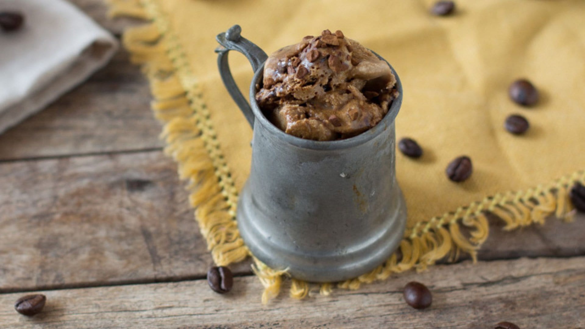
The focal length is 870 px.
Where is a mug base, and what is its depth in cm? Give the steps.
Location: (322, 259)
Edges: (244, 241), (395, 249)
Size in the image = √((395 - 244)² + (249 - 241)²) = 151 px
Physical size ≈ 6.4 cm
Depth = focal length × physical size / size in the image = 870 × 6.4 / 151 = 36.9 cm
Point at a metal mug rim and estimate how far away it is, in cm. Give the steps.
Location: (326, 144)
Edges: (255, 117), (393, 120)
Size in the image = √((393 - 255)² + (120 - 117)²) = 138 px
Physical size ≈ 5.1 cm
Depth = focal length × physical size / size in the image = 870 × 5.1 / 138 = 32.2 cm
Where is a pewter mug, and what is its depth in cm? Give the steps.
Location: (316, 188)
Edges: (218, 36), (368, 269)
Size in the image = √((368 - 218)² + (269 - 36)²) = 277 px
Physical size ≈ 11.3 cm
Depth = focal length × physical size / size in the image = 870 × 11.3 / 277 = 35.5 cm
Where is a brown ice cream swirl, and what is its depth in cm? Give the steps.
Location: (326, 88)
Edges: (260, 89), (393, 86)
Size in the image = √((393 - 260)² + (89 - 86)²) = 133 px
Physical size ≈ 5.0 cm
Depth = focal length × physical size / size in the image = 870 × 5.0 / 133 = 32.7 cm
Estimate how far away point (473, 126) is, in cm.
43.9
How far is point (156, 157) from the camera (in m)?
0.435
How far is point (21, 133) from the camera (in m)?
0.445
